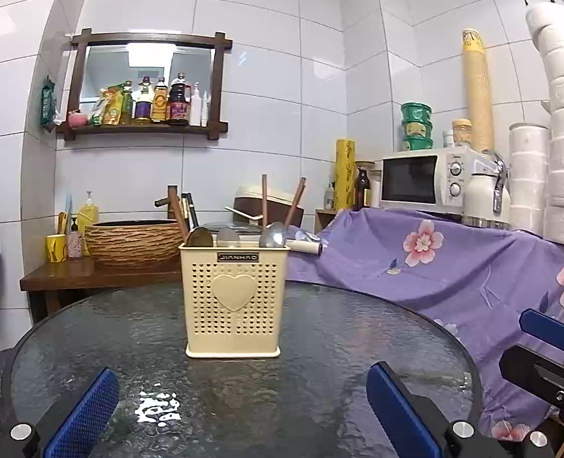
distance from camera to pixel (x=165, y=443)	0.218 metres
more remote of the woven basket at (x=135, y=242) and pixel (x=217, y=161)	Pixel (x=217, y=161)
the low wooden side table at (x=82, y=276) camera depth	0.794 metres
camera-to-purple floral cloth at (x=471, y=270) distance	0.758 metres
pixel (x=234, y=263) distance from viewpoint	0.390 metres
distance to the white microwave at (x=425, y=180) minus distance to the cream utensil holder at (x=235, y=303)	0.713 metres
